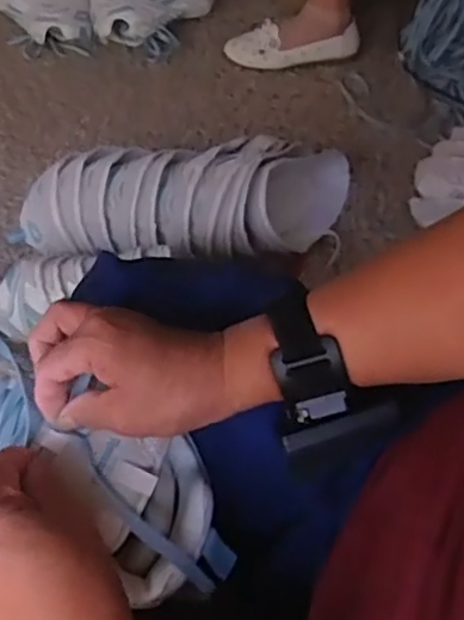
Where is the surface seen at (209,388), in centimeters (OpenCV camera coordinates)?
(-1.3, 3.9, 37.3)

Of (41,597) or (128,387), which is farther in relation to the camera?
(128,387)

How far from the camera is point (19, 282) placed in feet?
2.709

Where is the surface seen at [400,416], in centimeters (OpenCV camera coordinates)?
(9.3, 5.6, 40.7)

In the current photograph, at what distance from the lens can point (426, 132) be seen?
3.635 feet

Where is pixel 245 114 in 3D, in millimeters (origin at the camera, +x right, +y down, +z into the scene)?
(22, -335, 1130)

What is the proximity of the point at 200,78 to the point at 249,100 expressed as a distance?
109 mm

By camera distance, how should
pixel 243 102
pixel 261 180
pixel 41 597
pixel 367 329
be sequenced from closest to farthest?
pixel 41 597 < pixel 367 329 < pixel 261 180 < pixel 243 102

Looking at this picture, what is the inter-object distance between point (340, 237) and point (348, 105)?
0.262 meters

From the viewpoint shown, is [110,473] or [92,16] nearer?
[110,473]

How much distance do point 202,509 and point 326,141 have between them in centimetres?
79.5

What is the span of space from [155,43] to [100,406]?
98.0cm

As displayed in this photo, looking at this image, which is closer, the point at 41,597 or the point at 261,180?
the point at 41,597

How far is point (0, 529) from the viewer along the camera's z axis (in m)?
0.315

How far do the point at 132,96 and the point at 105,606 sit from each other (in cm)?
99.8

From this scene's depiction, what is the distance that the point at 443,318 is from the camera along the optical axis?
1.143 feet

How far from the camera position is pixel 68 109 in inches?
45.40

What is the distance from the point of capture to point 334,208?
1.018 metres

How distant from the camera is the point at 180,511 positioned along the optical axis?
42.6 cm

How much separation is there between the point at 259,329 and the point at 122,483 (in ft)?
0.368

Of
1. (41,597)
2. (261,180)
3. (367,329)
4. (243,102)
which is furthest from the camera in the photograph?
(243,102)

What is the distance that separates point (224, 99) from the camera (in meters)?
1.152

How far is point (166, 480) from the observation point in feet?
1.473
